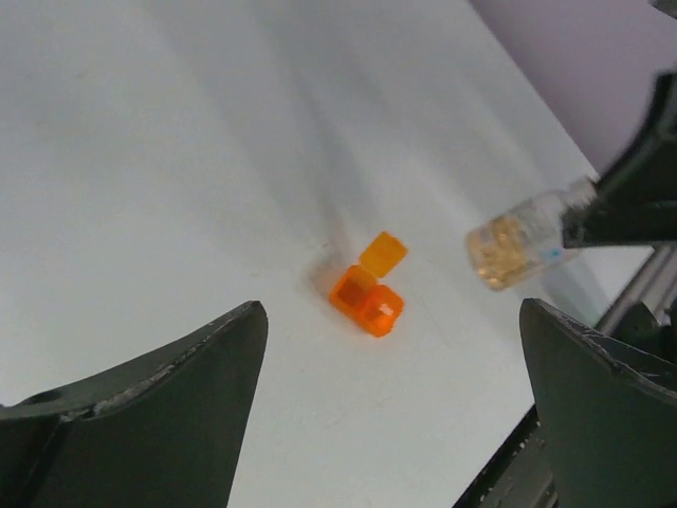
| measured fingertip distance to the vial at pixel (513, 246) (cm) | 18.9 |
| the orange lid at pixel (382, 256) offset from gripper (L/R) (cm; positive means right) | -1.0 |
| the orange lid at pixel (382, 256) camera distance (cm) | 38.2 |
